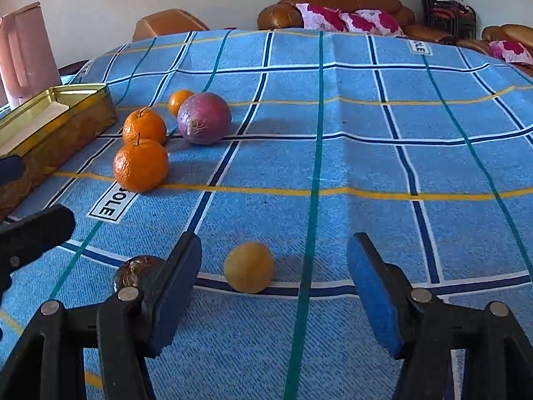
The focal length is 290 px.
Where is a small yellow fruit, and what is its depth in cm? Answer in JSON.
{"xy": [248, 267], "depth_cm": 13.4}
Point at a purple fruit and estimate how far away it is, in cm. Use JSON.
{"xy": [204, 116], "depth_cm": 24.2}
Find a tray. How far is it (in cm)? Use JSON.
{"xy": [36, 141], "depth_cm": 22.4}
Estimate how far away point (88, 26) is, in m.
1.874
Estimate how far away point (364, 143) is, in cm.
25.1
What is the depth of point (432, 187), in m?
0.197
